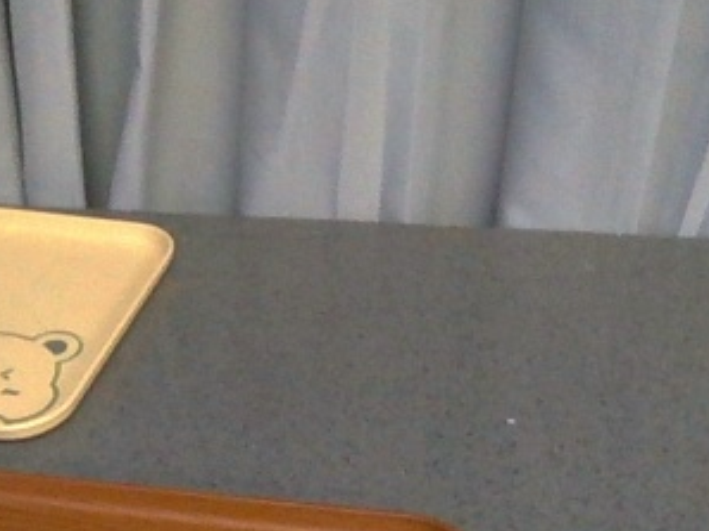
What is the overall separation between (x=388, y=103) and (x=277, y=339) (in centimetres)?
18.9

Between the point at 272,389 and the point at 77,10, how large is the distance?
0.979 feet

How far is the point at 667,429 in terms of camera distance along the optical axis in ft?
1.68

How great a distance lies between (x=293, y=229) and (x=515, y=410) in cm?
24.1

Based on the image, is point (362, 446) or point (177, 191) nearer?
point (362, 446)

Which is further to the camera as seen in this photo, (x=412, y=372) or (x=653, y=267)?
(x=653, y=267)

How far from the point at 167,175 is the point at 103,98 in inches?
2.84

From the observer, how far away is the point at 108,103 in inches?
26.19

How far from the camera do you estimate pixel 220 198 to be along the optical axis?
70.7cm

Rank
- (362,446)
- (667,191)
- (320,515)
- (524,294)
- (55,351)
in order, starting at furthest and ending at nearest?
(667,191), (524,294), (55,351), (362,446), (320,515)

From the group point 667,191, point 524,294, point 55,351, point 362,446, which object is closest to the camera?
point 362,446

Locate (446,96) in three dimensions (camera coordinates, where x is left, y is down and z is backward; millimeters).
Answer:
(-60, -113, -665)

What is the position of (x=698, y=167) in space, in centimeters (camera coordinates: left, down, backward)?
(-22.2, -6.2, -65.5)

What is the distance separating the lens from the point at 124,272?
622mm

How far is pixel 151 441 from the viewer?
0.47 metres

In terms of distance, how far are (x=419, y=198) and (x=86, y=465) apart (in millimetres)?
333

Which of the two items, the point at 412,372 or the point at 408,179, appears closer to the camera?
the point at 412,372

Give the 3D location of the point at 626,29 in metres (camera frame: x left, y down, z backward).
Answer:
(-0.158, -0.138, -0.592)

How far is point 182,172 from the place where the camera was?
69.5 cm

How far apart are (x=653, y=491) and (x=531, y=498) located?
0.06 meters

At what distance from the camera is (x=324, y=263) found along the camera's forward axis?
650 mm

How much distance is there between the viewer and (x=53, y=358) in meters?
0.53

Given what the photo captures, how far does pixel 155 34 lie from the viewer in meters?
0.62
